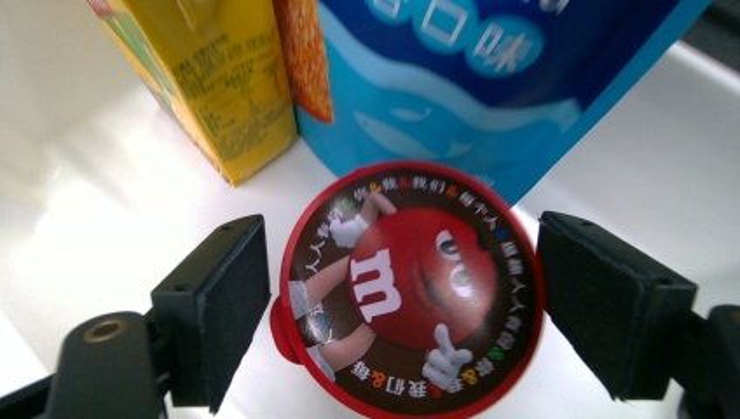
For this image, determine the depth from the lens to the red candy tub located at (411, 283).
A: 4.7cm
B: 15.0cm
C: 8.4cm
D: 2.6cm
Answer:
C: 8.4cm
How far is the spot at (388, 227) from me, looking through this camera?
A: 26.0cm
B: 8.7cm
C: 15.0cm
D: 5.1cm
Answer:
B: 8.7cm
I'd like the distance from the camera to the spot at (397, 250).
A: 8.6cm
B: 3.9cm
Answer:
A: 8.6cm
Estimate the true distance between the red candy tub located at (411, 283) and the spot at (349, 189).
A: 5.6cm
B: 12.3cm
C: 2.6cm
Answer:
C: 2.6cm
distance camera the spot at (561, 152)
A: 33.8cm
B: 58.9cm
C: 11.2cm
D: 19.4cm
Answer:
C: 11.2cm
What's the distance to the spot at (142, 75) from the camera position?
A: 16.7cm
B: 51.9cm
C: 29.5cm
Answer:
A: 16.7cm
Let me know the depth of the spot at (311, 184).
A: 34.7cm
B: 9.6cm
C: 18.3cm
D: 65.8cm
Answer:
C: 18.3cm
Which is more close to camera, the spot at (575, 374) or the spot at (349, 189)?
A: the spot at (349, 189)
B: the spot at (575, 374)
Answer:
A: the spot at (349, 189)
